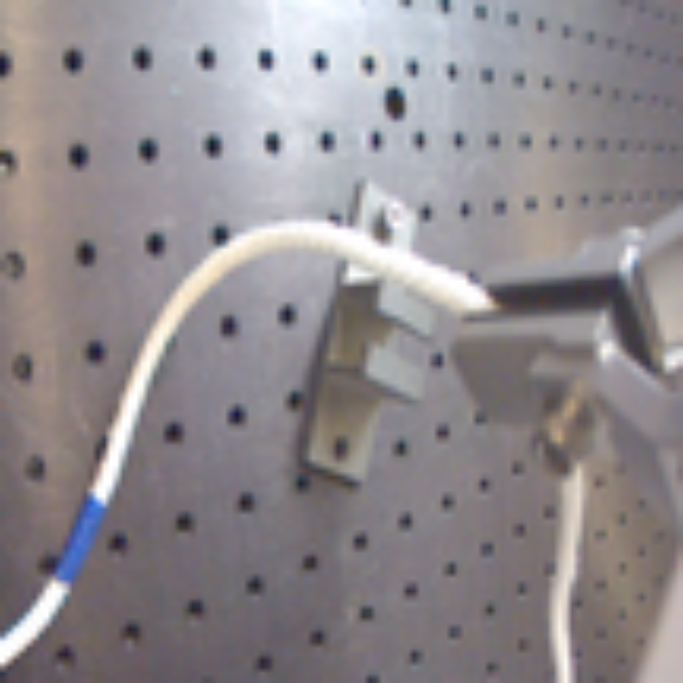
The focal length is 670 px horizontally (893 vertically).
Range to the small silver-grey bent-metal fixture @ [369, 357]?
about 237 mm

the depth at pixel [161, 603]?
about 222 mm

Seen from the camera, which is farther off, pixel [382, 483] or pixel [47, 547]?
pixel [382, 483]

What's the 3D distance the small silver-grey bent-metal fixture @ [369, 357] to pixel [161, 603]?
about 100 mm

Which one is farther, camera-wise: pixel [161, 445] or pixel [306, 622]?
pixel [306, 622]

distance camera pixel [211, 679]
about 233 mm

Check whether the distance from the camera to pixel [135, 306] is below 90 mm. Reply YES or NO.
NO

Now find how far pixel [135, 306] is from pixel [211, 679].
about 107 mm

